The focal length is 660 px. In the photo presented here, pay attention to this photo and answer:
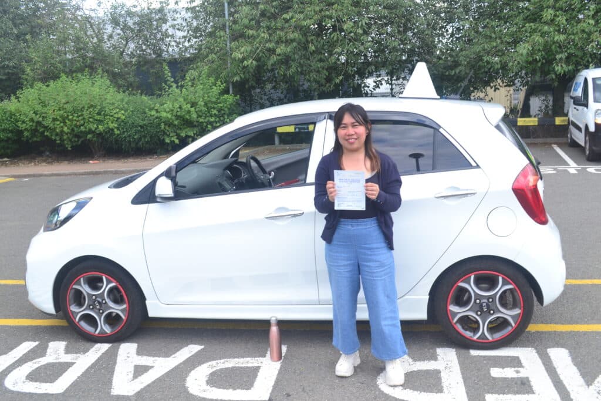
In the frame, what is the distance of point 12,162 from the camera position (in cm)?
1781

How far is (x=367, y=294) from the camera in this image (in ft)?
13.1

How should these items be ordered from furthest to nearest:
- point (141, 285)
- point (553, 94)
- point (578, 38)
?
point (553, 94), point (578, 38), point (141, 285)

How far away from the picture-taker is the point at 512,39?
16.8 m

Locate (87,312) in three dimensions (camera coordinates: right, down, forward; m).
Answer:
(-1.54, 0.81, 4.79)

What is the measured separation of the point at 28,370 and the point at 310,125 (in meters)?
2.54

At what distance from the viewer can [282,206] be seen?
14.3ft

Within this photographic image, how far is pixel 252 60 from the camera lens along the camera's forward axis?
16844mm

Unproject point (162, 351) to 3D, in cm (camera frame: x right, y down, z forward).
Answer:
(-99, 108, 473)

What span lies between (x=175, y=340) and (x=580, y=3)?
47.7ft

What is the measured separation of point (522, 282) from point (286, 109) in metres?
1.97

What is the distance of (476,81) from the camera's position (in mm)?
18484

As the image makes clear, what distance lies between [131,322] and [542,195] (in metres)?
2.97

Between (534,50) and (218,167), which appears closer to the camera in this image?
(218,167)

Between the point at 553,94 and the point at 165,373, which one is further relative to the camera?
the point at 553,94

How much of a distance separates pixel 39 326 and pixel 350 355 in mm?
2728

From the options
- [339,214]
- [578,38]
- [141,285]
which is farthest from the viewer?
[578,38]

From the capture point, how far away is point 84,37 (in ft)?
67.1

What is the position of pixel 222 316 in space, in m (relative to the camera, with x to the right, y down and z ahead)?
(-0.54, 0.81, 4.62)

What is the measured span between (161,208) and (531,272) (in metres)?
2.50

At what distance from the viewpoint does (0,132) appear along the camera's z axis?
17578 millimetres

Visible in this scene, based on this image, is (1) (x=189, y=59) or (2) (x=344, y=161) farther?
(1) (x=189, y=59)

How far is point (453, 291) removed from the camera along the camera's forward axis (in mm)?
4344
